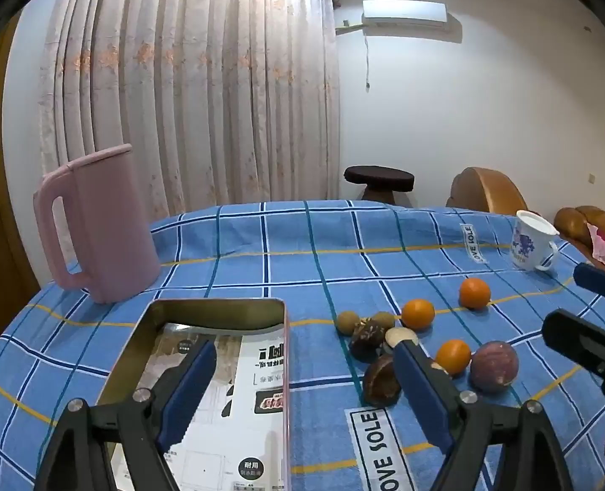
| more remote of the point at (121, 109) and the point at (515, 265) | The point at (121, 109). |
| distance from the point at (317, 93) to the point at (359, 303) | 2.169 meters. |
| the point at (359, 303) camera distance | 0.304 meters. |
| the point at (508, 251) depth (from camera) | 0.424 meters. |
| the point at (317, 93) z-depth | 1.966 meters. |
